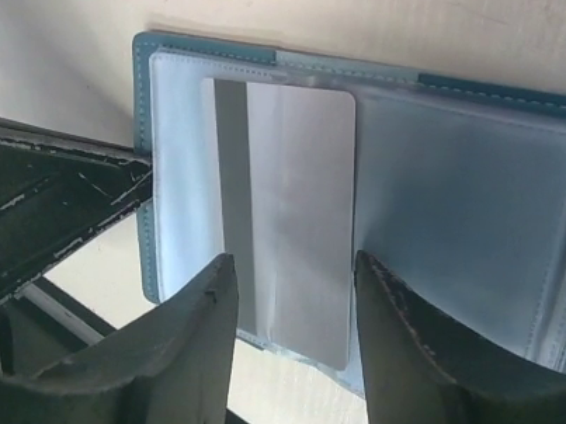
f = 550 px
What's the range from the camera to the credit card near (294,179) (millimetres)? Answer: about 169 mm
Could you tell me how far apart the credit card near (294,179) and the spot at pixel (312,228) really are (millimetres)? Answer: about 16 mm
What's the distance to the spot at pixel (261,27) from the camera position (millimetres)? Answer: about 158 mm
the spot at pixel (312,228) further than 300 mm from cam
Yes or no? Answer: no
Are the camera and the spot at pixel (207,421) separated by more than 40 mm? Yes or no? Answer: yes
